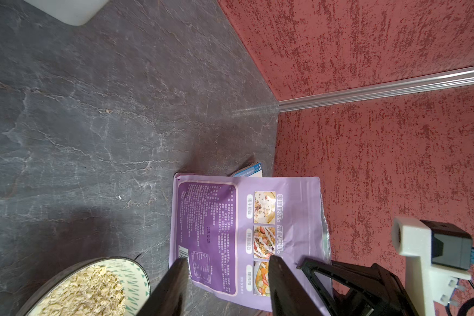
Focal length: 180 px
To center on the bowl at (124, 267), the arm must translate left.
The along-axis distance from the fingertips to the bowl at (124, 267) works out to 66 millimeters.
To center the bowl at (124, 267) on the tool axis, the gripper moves 111 millimeters to the left and 95 millimeters down.
